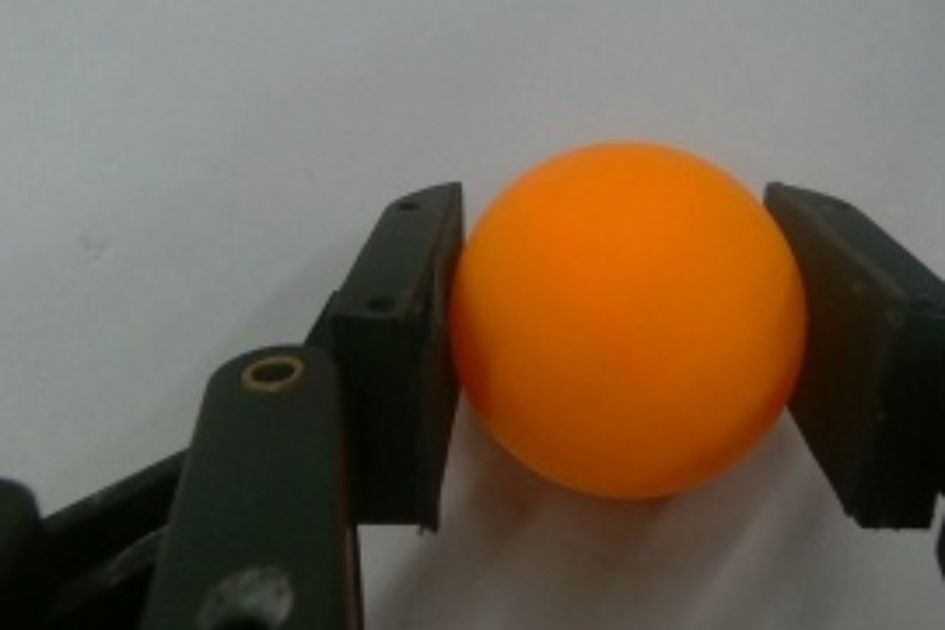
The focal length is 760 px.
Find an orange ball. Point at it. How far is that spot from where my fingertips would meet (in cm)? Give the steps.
Where the fingertips would meet: at (603, 251), depth: about 11.2 cm
Orange ball: at (624, 313), depth: about 7.4 cm
Forward = object depth - fingertip depth = 7.4 - 11.2 = -3.8 cm
Right of the fingertips: about -0.1 cm
Down from the fingertips: about 0.5 cm
Straight-line distance = sqrt(forward^2 + right^2 + down^2) = sqrt((-3.8)^2 + (-0.1)^2 + 0.5^2) = 3.8 cm
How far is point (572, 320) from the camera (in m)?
0.07
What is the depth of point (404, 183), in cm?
12.6
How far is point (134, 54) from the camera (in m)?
0.14
